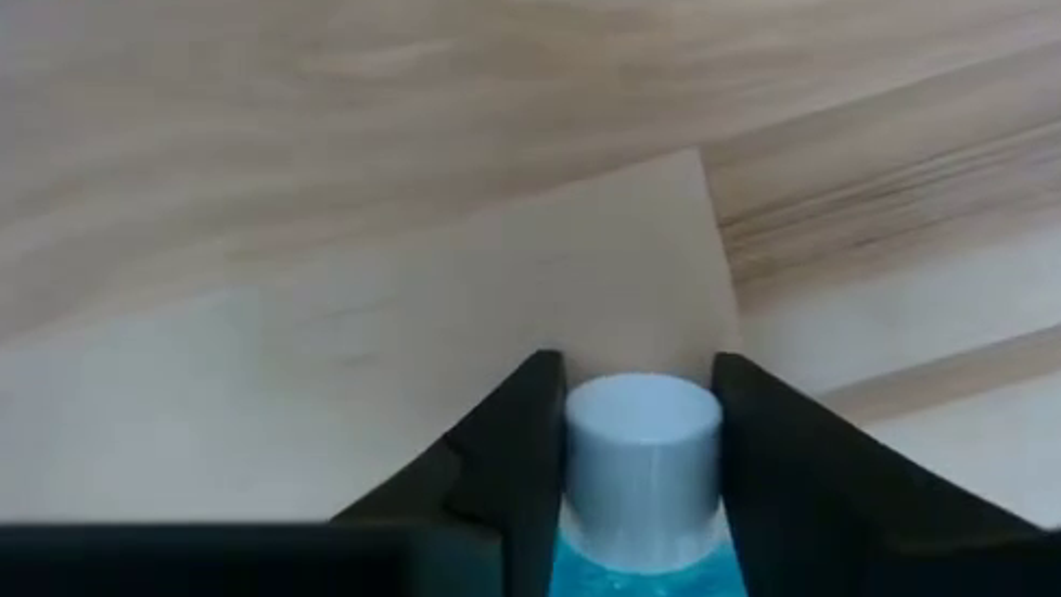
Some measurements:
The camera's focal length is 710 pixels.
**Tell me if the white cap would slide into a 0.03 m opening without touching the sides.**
Yep

